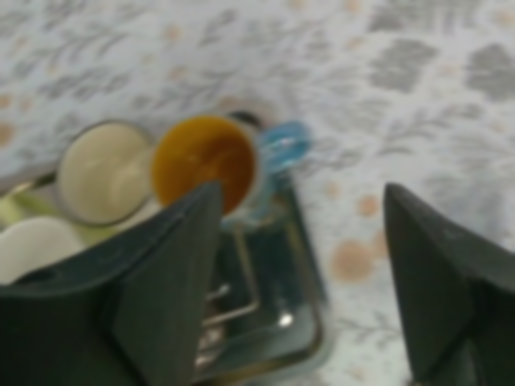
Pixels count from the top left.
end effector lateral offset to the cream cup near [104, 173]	left: 0.182 m
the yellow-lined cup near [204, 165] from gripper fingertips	0.238 m
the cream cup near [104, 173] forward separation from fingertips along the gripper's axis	0.157 m
